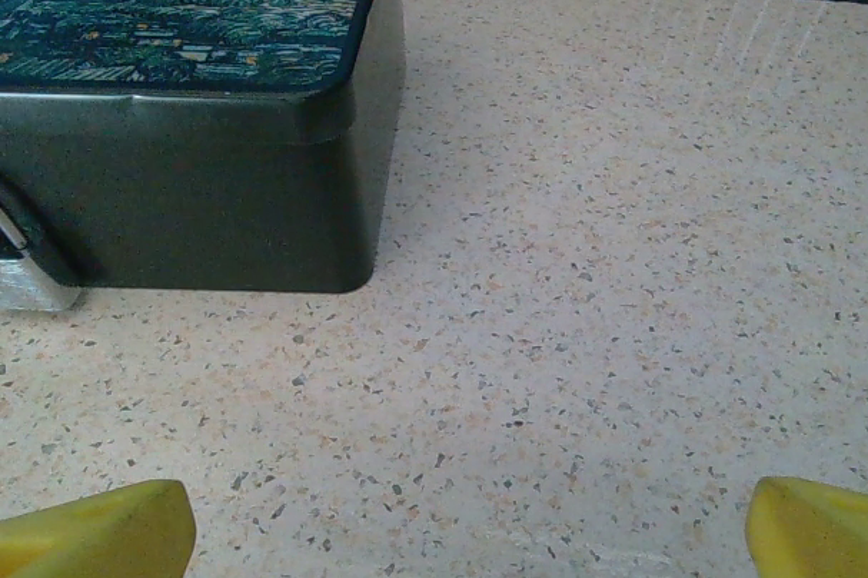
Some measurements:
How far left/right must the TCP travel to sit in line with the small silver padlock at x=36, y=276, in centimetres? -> 14.7 cm to the left
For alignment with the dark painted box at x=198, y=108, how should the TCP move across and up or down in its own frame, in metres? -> 0.071 m to the left, 0.053 m up
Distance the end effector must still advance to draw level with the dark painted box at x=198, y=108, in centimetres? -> about 8.5 cm
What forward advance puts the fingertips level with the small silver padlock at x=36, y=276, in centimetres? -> about 10.5 cm
